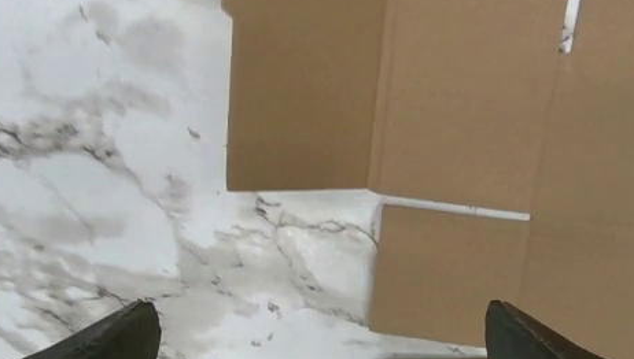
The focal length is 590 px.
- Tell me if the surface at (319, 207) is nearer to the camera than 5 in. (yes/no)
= No
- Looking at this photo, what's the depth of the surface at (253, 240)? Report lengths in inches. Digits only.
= 10.1
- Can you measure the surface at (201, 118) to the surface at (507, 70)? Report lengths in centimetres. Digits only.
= 12.3
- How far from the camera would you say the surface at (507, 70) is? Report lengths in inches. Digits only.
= 8.7
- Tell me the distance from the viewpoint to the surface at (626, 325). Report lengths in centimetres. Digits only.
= 22.4
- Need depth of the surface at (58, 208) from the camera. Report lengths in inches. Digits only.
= 10.9
